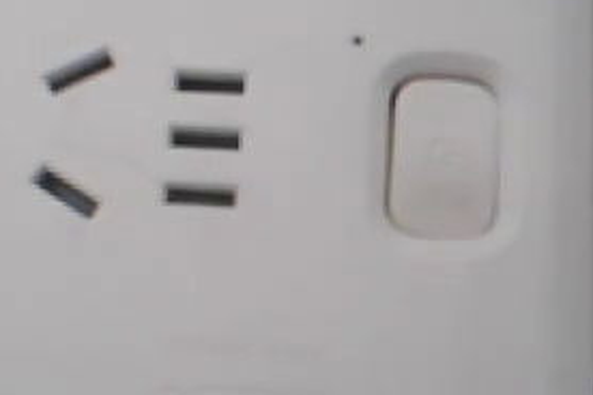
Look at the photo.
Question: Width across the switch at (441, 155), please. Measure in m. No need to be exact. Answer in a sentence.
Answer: The true width of the switch at (441, 155) is 0.01m.

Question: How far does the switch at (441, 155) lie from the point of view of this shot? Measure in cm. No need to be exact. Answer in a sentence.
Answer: The switch at (441, 155) is at a depth of 11cm.

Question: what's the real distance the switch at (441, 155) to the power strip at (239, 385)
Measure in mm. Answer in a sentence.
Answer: The power strip at (239, 385) lies at a distance from the switch at (441, 155) of about 32mm.

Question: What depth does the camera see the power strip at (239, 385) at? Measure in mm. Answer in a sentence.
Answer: Measured from the camera, the power strip at (239, 385) is 103mm away.

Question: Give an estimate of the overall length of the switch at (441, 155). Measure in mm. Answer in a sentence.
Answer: In the real world, the longest dimension of the switch at (441, 155) is about 17mm.

